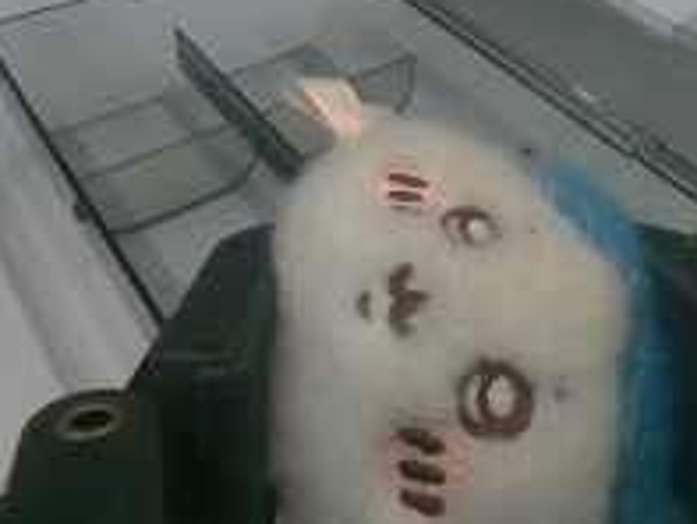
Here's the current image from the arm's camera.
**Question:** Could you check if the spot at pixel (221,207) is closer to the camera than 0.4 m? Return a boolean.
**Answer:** True

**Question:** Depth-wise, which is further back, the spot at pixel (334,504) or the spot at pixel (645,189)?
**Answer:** spot at pixel (645,189)

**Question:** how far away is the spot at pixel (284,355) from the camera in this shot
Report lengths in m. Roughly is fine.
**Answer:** 0.07

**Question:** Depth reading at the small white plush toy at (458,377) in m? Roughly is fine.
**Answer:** 0.07

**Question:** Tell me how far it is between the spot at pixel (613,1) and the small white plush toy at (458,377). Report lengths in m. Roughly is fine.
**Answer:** 0.31

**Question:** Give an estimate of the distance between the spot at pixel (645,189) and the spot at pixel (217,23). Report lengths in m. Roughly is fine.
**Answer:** 0.16

